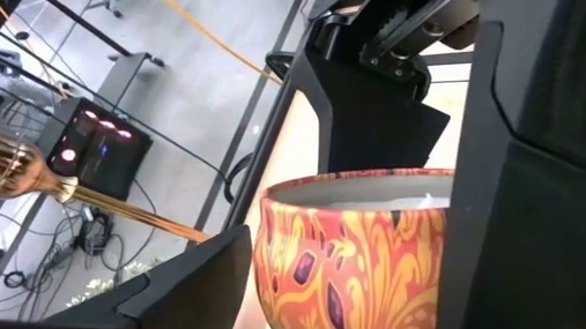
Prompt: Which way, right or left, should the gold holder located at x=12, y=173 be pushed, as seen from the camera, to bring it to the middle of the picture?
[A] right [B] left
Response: A

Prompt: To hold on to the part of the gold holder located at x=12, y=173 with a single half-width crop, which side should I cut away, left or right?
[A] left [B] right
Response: B

